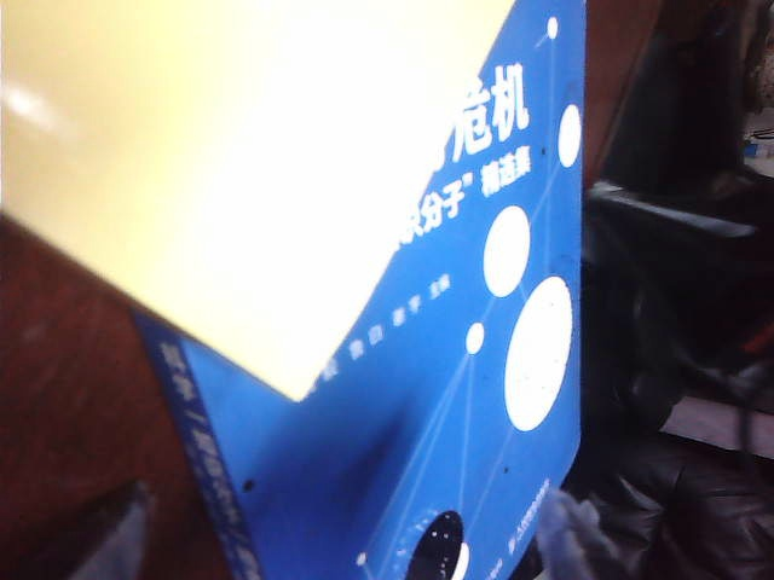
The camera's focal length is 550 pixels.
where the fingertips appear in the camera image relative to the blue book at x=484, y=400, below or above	below
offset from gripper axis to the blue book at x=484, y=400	right 0.035 m, down 0.032 m
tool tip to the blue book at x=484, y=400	0.082 m
